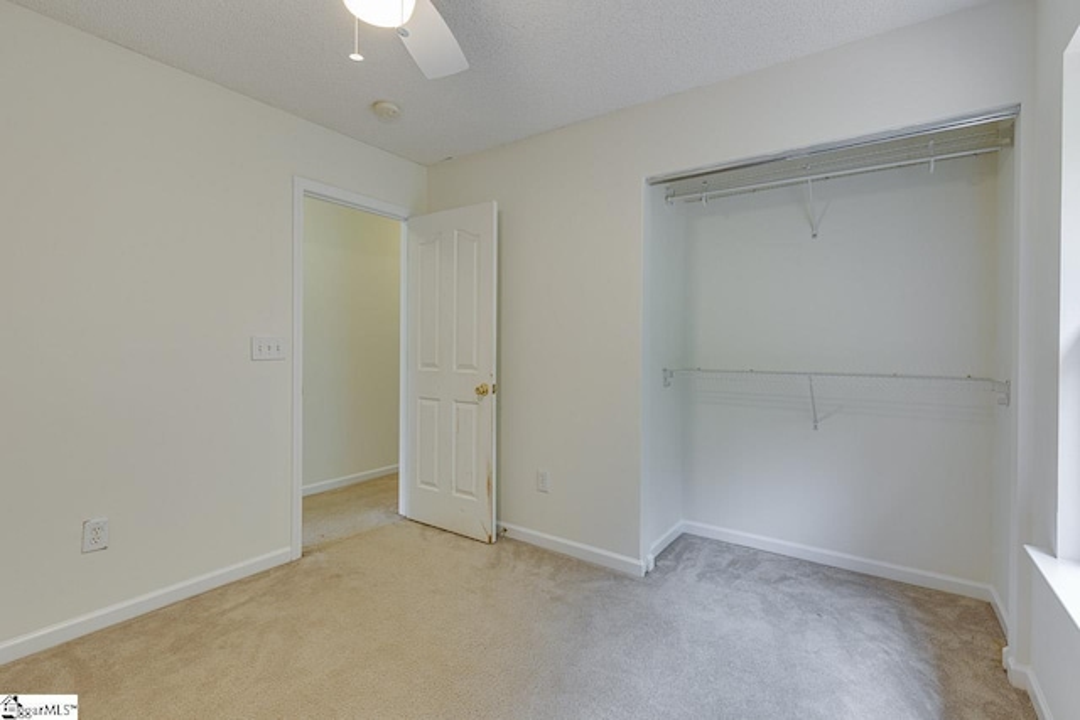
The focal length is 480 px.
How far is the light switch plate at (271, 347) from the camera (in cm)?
257.7
